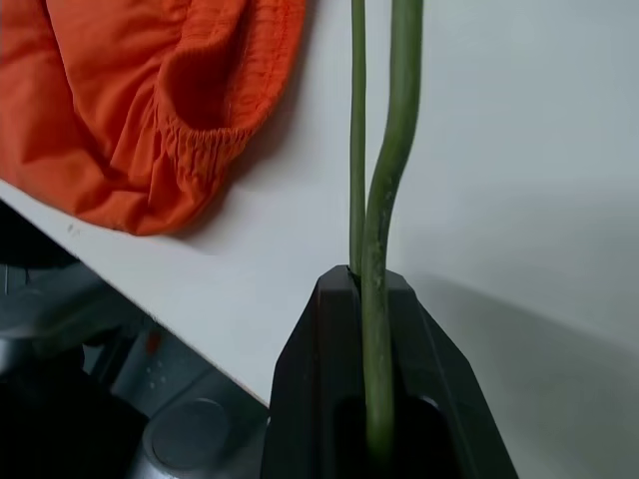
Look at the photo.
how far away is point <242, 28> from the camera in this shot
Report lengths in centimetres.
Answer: 16 cm.
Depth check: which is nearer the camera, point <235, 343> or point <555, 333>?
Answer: Point <555, 333>.
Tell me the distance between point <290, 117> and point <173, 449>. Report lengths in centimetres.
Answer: 26 cm.
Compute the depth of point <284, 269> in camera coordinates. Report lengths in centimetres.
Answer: 15 cm.
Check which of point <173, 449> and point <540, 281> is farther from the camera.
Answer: Point <173, 449>.
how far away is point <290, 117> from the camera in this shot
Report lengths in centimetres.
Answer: 16 cm.
